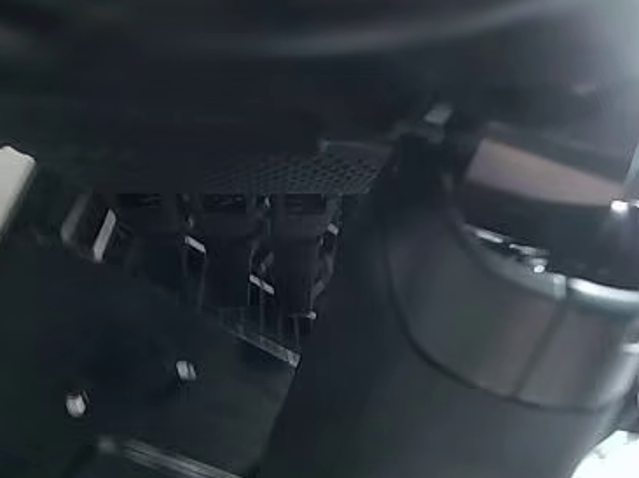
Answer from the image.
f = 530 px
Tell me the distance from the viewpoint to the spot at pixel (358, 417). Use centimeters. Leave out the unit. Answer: 7.3
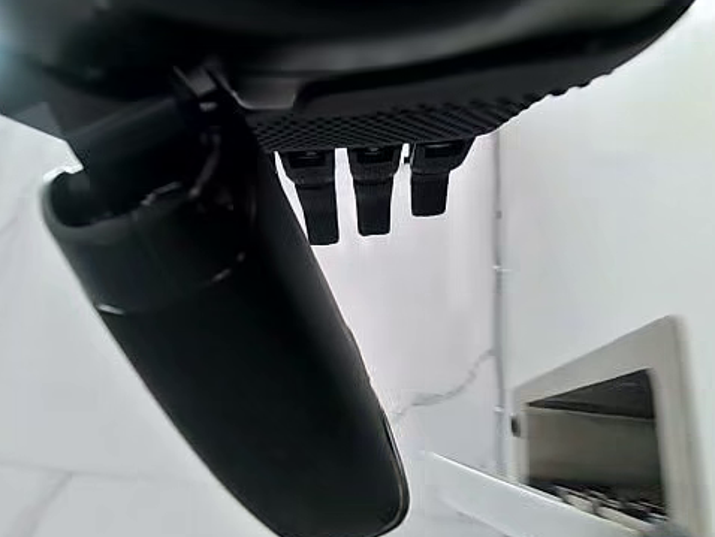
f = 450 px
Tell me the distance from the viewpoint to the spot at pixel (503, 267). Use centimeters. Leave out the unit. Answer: 66.1
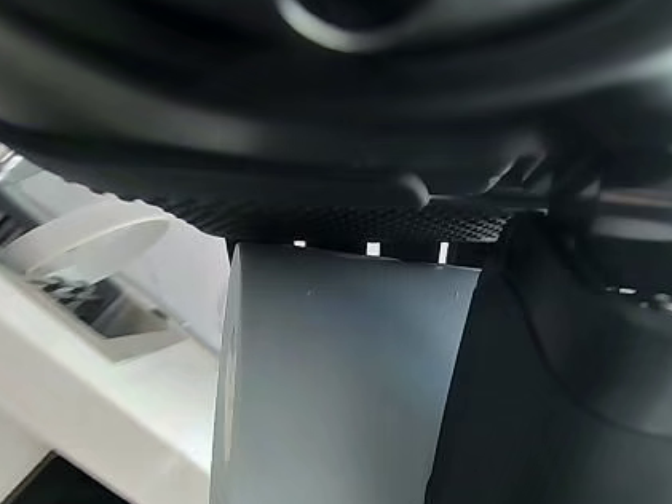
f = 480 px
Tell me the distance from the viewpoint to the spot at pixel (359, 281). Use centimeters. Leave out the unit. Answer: 9.3
